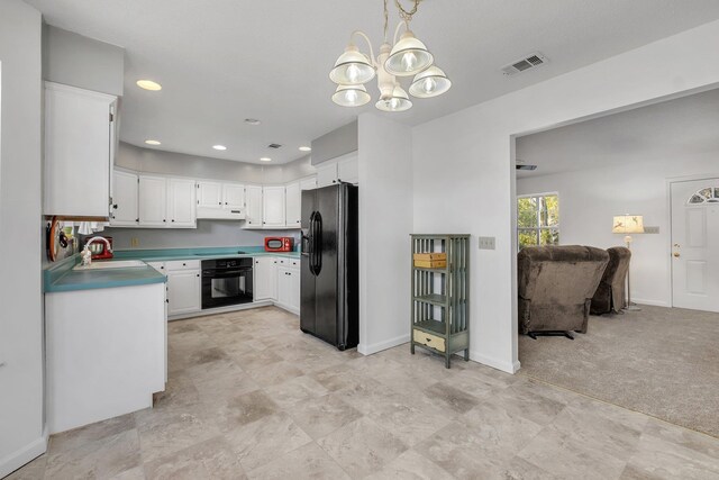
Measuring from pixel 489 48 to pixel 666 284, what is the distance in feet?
19.1

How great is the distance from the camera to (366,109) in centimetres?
330

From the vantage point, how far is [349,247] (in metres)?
3.44

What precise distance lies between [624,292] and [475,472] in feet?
16.5

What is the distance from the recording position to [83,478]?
161cm

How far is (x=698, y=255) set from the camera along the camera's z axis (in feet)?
16.9

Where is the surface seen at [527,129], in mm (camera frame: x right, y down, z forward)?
(1457, -955, 2756)

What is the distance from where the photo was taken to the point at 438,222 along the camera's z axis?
11.5 feet

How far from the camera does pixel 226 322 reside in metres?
4.55

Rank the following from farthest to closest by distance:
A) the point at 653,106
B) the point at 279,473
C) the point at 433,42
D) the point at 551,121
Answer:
the point at 653,106
the point at 551,121
the point at 433,42
the point at 279,473

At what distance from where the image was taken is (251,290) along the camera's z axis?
525 cm

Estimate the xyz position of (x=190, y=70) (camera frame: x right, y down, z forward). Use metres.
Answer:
(-1.32, -1.33, 2.48)

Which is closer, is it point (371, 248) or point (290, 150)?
point (371, 248)

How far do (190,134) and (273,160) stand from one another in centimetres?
160

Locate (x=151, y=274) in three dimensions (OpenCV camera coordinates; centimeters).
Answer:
(-161, 27, 246)

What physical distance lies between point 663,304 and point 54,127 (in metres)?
8.12

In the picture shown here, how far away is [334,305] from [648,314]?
197 inches

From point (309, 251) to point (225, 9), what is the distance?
7.98 feet

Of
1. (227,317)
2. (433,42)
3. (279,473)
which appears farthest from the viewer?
(227,317)

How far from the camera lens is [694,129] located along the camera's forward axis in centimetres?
402

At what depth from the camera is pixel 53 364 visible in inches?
76.1

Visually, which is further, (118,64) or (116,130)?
(116,130)
